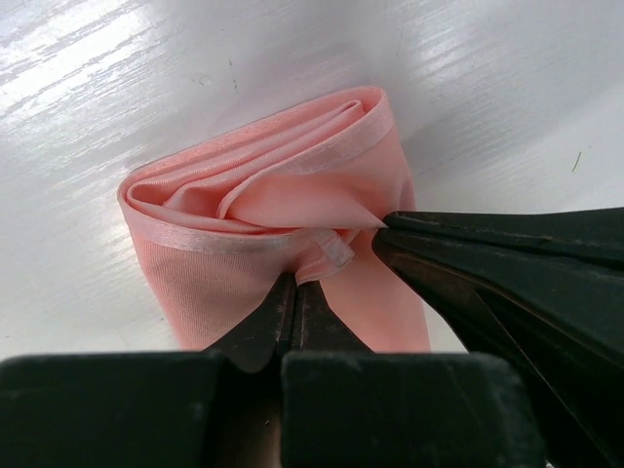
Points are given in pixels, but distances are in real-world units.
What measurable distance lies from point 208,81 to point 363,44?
0.155ft

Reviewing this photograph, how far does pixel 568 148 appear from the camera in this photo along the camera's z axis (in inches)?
6.11

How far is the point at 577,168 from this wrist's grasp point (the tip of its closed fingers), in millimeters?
128

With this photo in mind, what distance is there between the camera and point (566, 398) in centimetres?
7.8

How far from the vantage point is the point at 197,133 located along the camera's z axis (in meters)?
0.12

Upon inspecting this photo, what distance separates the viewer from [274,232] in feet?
0.40

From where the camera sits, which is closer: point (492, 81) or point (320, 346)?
point (320, 346)

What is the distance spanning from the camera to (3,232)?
0.384ft

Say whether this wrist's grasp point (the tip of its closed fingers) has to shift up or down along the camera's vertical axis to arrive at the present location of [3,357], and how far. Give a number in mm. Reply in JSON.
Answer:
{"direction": "down", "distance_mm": 28}

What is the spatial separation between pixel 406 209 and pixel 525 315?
0.191ft

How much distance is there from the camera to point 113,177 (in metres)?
0.12

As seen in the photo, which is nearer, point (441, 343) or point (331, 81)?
point (331, 81)

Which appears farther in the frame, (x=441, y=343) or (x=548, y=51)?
(x=441, y=343)

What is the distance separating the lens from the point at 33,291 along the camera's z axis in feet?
0.43

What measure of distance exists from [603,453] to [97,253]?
148 mm

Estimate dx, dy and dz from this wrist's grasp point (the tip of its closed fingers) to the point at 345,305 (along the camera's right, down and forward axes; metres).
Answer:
(0.018, 0.011, 0.006)

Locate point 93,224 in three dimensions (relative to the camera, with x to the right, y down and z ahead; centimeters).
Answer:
(-7.2, -0.5, 12.3)

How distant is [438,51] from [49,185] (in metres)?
0.13

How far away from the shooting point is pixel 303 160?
4.50 inches

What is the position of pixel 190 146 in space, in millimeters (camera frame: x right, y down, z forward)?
(-38, -29, 117)

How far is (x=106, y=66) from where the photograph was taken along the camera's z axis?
0.10m

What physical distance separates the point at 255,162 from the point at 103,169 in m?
0.05

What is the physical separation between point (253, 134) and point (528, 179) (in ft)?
0.38

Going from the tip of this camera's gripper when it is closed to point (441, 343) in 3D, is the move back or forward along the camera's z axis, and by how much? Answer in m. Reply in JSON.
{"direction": "forward", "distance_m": 0.056}

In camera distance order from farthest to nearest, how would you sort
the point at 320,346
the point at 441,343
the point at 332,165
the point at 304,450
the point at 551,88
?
1. the point at 441,343
2. the point at 551,88
3. the point at 332,165
4. the point at 320,346
5. the point at 304,450

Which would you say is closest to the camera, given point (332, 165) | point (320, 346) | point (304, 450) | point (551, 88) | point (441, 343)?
point (304, 450)

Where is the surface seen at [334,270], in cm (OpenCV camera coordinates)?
(0.7, 1.1, 13.1)
